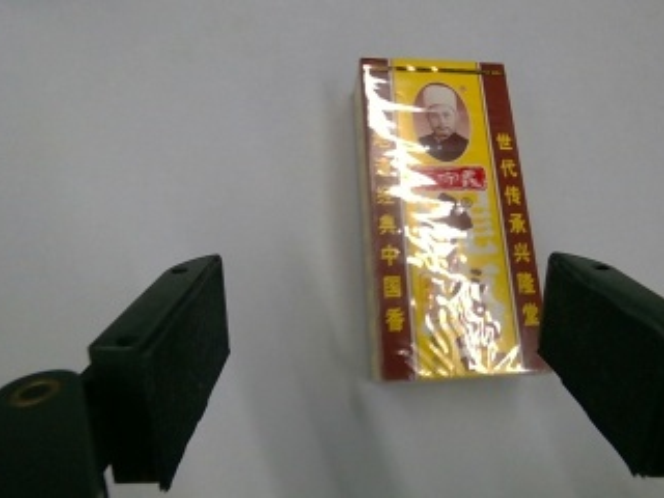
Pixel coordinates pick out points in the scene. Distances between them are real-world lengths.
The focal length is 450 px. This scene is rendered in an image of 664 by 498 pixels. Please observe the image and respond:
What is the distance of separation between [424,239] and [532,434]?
86mm

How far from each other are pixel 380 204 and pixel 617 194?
0.387 feet

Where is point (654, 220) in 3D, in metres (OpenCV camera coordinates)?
(0.147, -0.013, 0.199)

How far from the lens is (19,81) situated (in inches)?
7.28

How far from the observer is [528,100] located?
0.207m

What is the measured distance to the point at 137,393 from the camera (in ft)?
0.212

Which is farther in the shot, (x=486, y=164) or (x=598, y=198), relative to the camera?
(x=598, y=198)

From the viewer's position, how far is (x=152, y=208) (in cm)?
17.7

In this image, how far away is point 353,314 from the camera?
173 mm

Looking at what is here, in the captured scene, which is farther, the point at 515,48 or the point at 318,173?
the point at 515,48

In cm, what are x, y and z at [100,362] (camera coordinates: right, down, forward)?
(-3.2, 1.6, 6.4)

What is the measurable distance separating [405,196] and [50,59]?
0.157 m

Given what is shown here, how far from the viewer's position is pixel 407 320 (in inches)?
6.06

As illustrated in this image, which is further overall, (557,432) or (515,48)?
(515,48)

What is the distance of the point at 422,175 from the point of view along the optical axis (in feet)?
0.553

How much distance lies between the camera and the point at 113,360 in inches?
2.52

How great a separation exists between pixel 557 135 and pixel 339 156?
103 mm
